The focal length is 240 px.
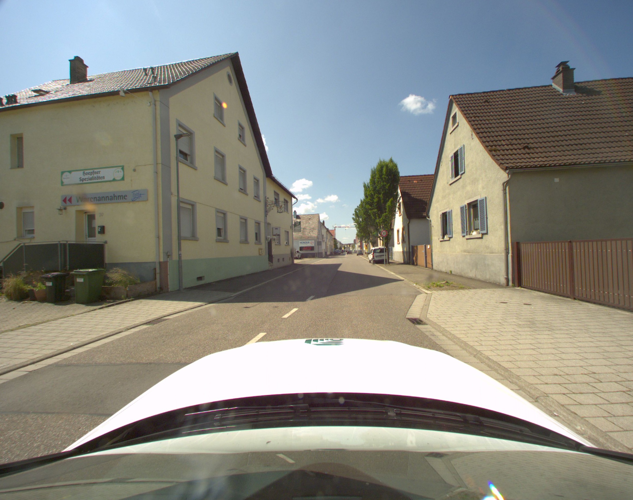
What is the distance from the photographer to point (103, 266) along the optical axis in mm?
9413

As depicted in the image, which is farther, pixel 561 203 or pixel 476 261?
pixel 476 261

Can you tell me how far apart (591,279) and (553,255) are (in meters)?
1.17

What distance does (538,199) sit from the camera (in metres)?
8.29

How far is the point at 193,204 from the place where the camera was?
36.9ft

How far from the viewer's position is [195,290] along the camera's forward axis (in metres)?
10.0

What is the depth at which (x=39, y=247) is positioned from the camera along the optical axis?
27.2 feet

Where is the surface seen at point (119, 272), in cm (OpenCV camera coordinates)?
(-807, 96, 950)

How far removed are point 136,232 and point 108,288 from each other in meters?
2.36

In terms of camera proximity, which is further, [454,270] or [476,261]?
[454,270]

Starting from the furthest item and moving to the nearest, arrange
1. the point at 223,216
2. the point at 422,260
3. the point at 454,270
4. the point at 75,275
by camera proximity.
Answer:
the point at 422,260 → the point at 223,216 → the point at 454,270 → the point at 75,275

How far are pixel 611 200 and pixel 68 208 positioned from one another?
20.5 meters

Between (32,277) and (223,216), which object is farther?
(223,216)

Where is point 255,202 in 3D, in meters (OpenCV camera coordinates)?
(-4.99, -3.49, 17.94)

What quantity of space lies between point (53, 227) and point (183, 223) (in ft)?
16.8

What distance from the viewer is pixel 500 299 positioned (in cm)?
656

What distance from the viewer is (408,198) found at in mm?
22472

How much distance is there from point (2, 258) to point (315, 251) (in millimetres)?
39103

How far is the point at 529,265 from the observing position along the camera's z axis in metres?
7.73

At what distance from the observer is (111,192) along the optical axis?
956cm

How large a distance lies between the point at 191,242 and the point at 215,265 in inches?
82.2

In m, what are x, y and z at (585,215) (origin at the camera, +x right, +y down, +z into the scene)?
(9.09, -1.12, 8.15)

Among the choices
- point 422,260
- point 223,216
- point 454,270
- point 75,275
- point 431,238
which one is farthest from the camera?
point 422,260
